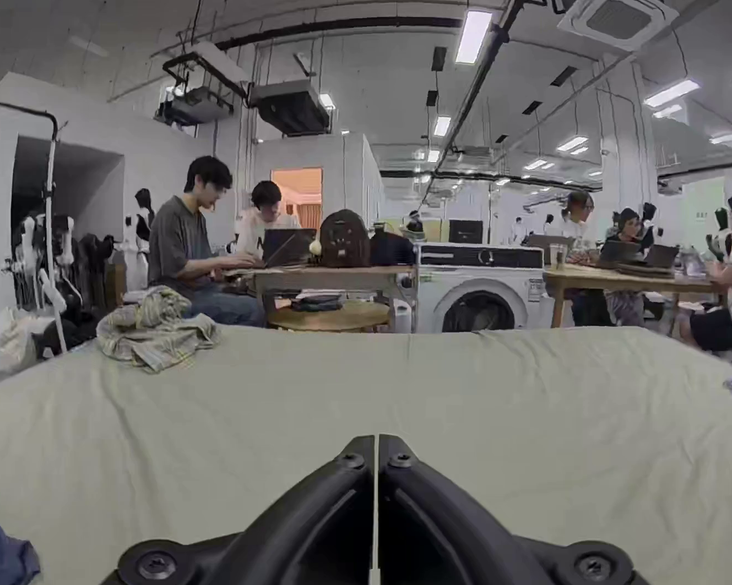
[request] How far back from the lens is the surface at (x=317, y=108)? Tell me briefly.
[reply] Around 4.99 m.
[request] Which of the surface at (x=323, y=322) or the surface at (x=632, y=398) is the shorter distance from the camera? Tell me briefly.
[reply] The closer one is the surface at (x=632, y=398).
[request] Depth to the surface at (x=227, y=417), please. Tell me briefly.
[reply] It's about 0.46 m away.
